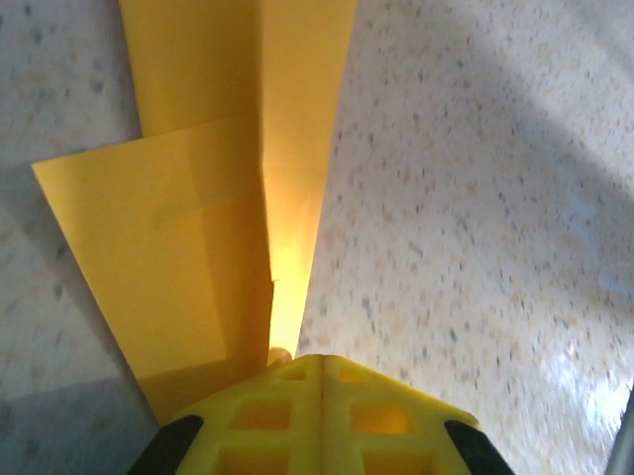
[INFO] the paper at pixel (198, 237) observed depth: 9 centimeters
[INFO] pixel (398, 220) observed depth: 13 centimeters
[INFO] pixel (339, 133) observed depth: 13 centimeters
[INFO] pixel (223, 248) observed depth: 9 centimeters
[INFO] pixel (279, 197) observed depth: 10 centimeters
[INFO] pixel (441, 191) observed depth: 14 centimeters
